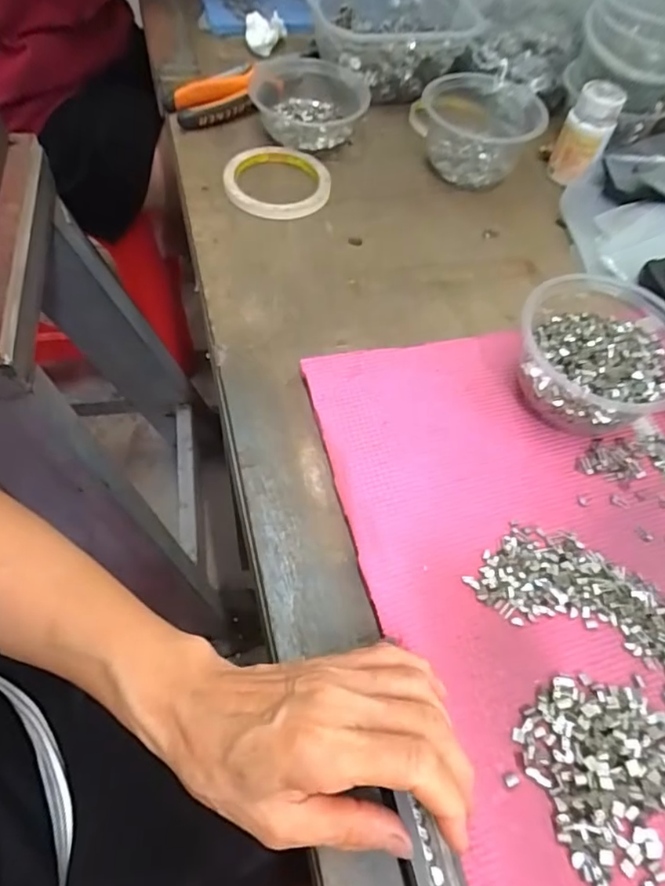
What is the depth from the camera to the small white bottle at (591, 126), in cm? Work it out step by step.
Edge pixels: (611, 82), (559, 185)
Real span parallel to the image plane ≈ 11.0 cm
Span in the image = √((611 - 559)² + (185 - 82)²) = 115 px
Focal length ≈ 580 px
Distance from the camera = focal length × real span / span in the image = 580 × 11.0 / 115 = 55.5 cm
